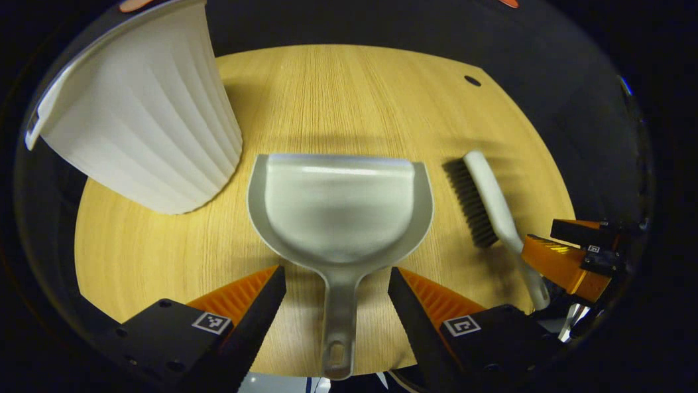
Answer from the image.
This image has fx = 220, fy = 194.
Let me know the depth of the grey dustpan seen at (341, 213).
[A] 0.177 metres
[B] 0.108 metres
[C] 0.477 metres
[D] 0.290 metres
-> A
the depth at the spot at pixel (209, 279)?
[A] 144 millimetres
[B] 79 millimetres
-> A
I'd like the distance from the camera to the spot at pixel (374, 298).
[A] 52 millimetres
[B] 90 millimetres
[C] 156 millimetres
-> C
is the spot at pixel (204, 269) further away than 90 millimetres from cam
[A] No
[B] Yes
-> B
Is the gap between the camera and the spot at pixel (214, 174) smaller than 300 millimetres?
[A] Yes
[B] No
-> A
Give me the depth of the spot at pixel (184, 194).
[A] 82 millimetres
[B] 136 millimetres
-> B
